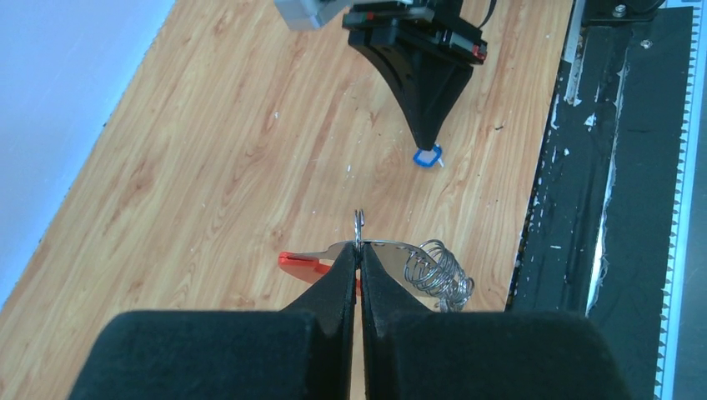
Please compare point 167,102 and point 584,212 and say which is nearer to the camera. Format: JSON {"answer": "point 584,212"}
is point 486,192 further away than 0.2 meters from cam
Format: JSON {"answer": true}
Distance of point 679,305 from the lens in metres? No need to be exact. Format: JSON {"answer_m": 0.30}
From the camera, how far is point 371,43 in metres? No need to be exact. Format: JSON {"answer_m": 0.25}
